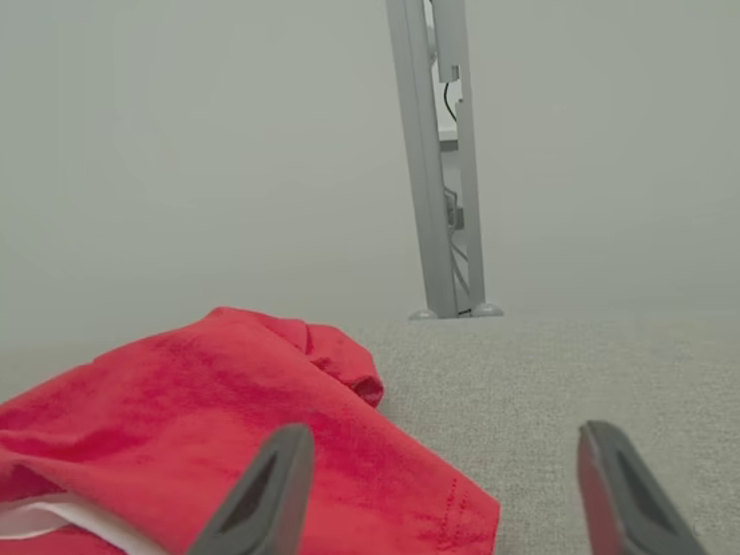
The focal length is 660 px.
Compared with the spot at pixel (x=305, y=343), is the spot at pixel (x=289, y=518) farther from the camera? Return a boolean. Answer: False
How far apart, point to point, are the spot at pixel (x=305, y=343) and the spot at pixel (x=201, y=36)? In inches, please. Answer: Somewhere around 21.1 in.
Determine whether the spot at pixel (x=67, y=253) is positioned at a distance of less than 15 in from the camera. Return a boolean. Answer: False
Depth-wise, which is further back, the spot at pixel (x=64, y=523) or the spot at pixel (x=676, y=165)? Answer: That would be the spot at pixel (x=676, y=165).
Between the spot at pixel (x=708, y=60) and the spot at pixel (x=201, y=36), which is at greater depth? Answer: I think the spot at pixel (x=201, y=36).
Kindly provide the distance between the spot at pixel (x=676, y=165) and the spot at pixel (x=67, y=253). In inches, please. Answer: Approximately 28.5 in.
